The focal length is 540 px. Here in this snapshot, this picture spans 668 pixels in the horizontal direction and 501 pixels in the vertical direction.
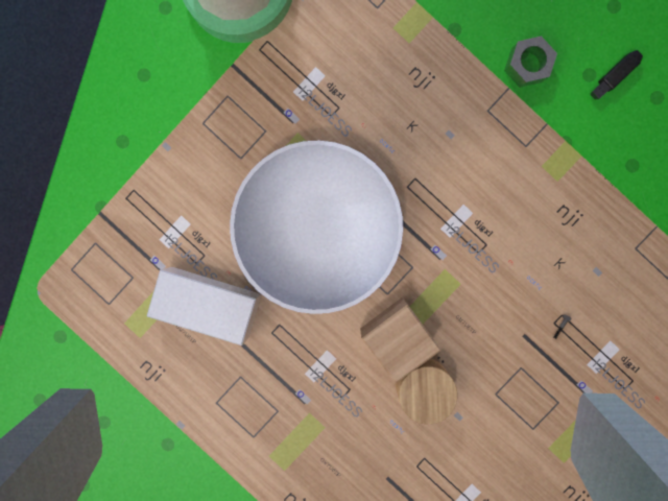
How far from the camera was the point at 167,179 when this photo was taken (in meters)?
0.444

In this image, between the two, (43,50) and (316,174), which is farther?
(43,50)

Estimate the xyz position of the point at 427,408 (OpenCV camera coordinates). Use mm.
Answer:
(72, 122, 413)

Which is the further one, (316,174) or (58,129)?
(58,129)

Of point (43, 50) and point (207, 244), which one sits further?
point (43, 50)

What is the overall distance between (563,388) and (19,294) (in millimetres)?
461

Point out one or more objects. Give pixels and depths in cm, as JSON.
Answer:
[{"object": "bolt", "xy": [562, 325], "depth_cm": 43.6}, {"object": "bowl", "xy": [316, 227], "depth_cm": 43.9}, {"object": "cylinder", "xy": [427, 394], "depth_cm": 41.3}, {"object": "cube", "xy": [399, 340], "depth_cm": 40.1}, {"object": "block", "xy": [204, 305], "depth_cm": 41.6}, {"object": "nut", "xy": [543, 57], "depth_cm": 42.5}]

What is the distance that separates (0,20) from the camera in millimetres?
722

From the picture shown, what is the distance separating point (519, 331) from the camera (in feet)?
1.450

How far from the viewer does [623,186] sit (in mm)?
437

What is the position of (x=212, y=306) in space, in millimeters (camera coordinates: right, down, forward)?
(-94, 43, 416)

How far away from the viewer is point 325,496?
451 millimetres

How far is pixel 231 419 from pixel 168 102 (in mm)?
269

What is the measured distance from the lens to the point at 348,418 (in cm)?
44.8

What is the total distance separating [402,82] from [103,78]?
246 mm

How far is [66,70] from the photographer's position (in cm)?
90.1

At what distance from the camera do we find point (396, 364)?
402 mm

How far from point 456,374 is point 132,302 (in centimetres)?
27.7
